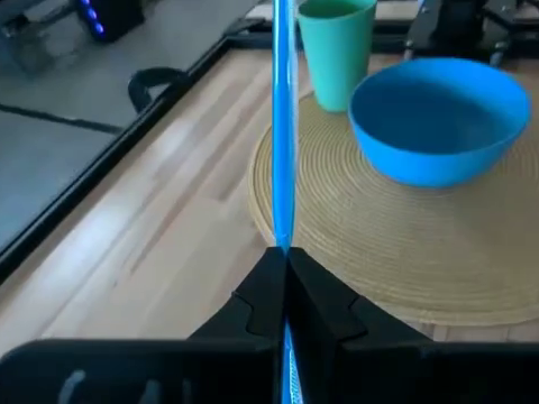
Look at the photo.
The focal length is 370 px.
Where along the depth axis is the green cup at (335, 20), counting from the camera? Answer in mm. 364 millimeters
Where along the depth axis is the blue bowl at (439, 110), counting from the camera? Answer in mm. 385 millimeters
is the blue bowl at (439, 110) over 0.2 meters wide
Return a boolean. False
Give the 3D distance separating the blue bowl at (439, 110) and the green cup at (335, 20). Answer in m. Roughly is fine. 0.15 meters
